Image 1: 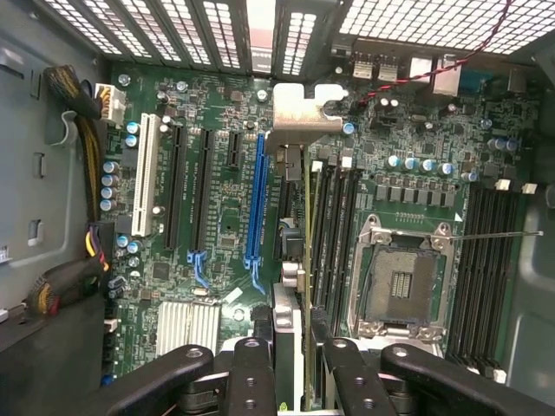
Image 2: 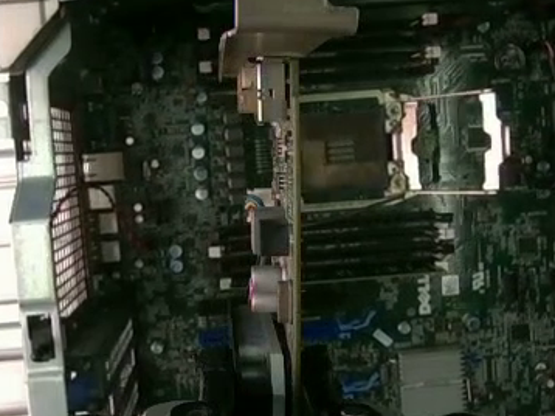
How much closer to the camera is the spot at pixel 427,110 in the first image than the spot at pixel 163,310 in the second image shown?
14.7 cm
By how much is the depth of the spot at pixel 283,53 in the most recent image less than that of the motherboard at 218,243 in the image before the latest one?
11.7 cm
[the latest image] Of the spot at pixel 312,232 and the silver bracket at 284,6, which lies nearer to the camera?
the silver bracket at 284,6
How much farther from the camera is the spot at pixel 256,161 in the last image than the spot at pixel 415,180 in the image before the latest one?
14.0 cm
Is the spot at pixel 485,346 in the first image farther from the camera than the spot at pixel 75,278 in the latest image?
no
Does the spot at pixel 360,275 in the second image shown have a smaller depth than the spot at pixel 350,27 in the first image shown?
no
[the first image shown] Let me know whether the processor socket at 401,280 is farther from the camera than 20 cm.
yes
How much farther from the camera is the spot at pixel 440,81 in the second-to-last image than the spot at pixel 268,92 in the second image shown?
8.6 cm
